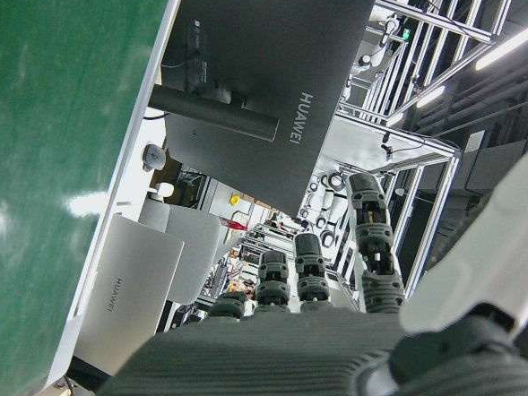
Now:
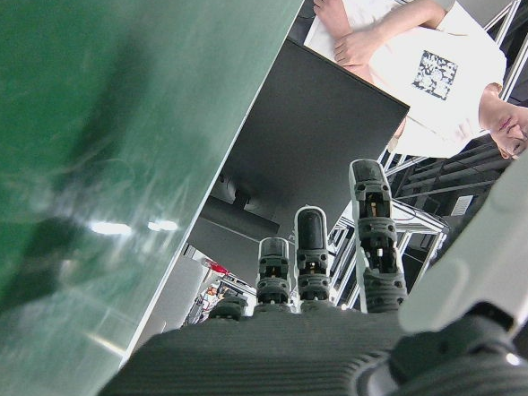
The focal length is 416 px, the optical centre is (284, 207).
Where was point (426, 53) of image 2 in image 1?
out of view
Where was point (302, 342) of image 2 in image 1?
on the gripper
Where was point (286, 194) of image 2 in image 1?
[281, 86]
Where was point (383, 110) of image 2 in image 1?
out of view
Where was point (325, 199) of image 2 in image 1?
[320, 82]
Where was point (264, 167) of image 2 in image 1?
[255, 59]
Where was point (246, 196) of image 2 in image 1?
[242, 96]
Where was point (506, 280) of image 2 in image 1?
moved
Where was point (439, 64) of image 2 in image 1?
out of view
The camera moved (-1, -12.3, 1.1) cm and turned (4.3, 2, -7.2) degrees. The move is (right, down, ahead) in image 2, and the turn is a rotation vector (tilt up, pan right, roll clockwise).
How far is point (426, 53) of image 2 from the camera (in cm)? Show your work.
Match in image 1: out of view, so can't triangulate
Depth ≈ 129.2 cm
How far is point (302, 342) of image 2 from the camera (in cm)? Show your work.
Match in image 1: it moves with the camera, so can't triangulate
Depth ≈ 7.9 cm
